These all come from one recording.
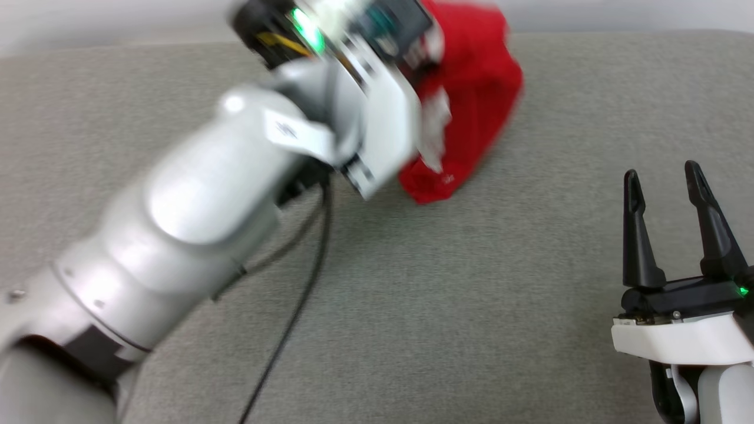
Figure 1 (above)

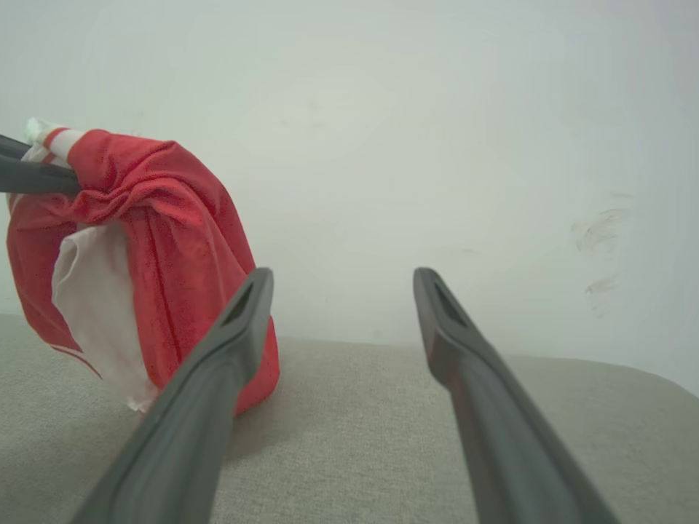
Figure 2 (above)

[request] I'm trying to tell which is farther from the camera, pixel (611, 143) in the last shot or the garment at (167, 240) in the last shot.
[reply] pixel (611, 143) in the last shot
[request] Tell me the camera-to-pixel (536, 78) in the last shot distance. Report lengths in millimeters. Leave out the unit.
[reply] 487
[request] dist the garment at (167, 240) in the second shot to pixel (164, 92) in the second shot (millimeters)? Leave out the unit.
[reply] 475
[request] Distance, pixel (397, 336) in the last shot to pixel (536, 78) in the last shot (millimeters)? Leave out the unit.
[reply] 449
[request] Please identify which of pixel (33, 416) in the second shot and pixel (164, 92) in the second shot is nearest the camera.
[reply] pixel (33, 416) in the second shot
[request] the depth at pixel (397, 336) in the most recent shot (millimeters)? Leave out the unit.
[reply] 635
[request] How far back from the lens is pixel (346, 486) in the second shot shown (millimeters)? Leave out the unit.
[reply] 248
